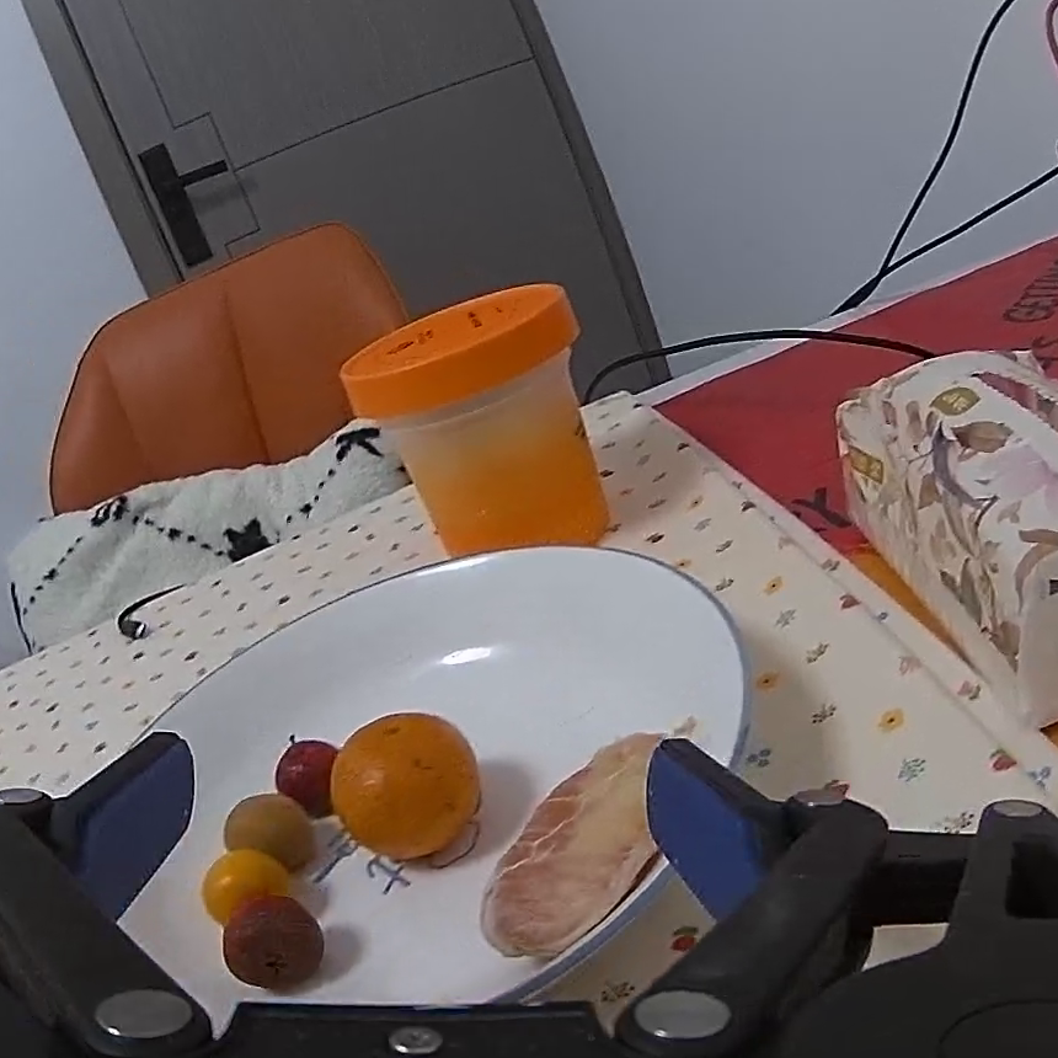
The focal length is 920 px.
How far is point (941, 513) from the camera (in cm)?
22.1
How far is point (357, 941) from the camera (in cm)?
22.5
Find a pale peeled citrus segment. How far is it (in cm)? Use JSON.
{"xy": [575, 844], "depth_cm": 19.4}
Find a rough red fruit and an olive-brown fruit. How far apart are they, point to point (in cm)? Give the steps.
Rough red fruit: pixel (273, 942), depth ~ 20.7 cm
Olive-brown fruit: pixel (270, 828), depth ~ 25.1 cm
Difference across the image ~ 1.7 cm
Depth difference = 25.1 - 20.7 = 4.4 cm
Straight-line distance = sqrt(difference across the image**2 + depth difference**2) = sqrt(1.7**2 + 4.4**2) = 4.7 cm
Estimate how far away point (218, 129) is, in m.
1.509
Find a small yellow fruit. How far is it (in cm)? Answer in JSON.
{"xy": [245, 883], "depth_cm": 22.7}
